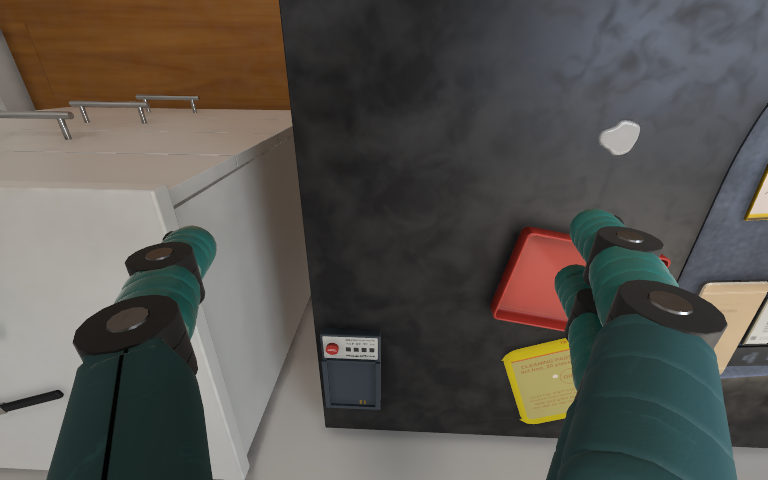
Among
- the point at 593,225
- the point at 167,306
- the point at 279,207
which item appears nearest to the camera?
the point at 167,306

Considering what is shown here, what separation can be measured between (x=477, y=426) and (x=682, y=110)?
0.51 meters

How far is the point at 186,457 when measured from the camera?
0.173 feet

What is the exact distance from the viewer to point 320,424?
0.60 m

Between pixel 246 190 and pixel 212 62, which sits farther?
pixel 212 62

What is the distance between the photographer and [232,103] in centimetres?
105.3

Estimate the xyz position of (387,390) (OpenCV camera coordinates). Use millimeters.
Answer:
(5, 236, 526)

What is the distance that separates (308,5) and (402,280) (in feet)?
1.01

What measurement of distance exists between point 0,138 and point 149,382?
31.67 inches

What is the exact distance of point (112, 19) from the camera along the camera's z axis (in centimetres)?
96.3

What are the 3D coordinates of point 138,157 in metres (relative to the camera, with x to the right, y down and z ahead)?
(-0.331, -0.111, 0.451)

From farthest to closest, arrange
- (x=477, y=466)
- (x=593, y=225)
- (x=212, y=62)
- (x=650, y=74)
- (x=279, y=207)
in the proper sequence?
(x=212, y=62) > (x=279, y=207) > (x=477, y=466) > (x=650, y=74) > (x=593, y=225)

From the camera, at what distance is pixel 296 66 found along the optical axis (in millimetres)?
325

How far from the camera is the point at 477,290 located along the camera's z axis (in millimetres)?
433

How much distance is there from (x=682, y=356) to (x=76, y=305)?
1.589 ft

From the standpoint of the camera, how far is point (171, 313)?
79mm

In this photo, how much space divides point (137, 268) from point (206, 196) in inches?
13.21

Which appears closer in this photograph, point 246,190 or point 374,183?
point 374,183

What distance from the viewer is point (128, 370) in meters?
0.06

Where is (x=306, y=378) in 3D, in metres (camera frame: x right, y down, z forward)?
(-0.159, 0.284, 0.687)

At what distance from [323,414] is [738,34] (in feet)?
2.40

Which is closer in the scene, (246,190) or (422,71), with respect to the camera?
(422,71)

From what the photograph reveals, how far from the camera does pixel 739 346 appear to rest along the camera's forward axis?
0.45m
